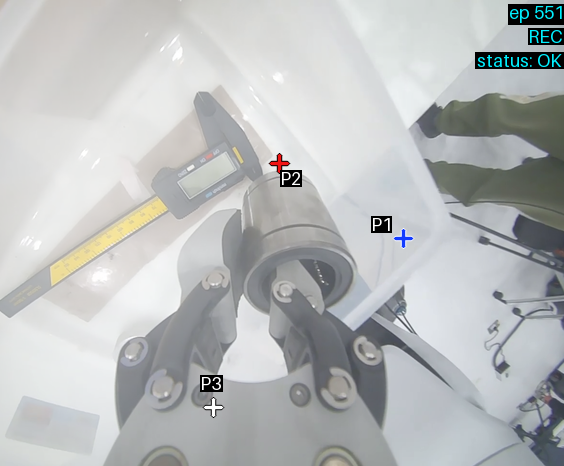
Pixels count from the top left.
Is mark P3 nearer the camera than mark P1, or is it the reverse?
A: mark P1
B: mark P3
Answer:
B
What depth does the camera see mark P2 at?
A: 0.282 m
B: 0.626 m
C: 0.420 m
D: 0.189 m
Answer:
D
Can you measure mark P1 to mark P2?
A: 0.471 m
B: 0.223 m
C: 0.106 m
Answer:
C
